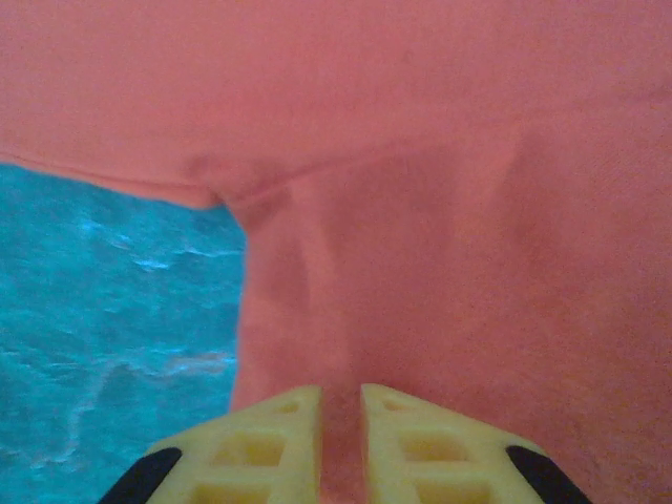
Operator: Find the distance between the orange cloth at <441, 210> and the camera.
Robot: approximately 8.8 cm
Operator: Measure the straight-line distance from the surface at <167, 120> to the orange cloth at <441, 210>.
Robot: approximately 7.7 cm
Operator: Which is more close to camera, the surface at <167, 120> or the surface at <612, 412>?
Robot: the surface at <612, 412>
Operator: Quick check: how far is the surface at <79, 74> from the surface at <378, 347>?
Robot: approximately 11.6 cm
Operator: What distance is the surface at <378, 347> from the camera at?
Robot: approximately 9.5 cm
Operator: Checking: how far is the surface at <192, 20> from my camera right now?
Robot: approximately 10.6 cm
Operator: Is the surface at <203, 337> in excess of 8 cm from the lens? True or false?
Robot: true
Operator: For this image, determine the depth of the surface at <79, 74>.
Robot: approximately 12.0 cm
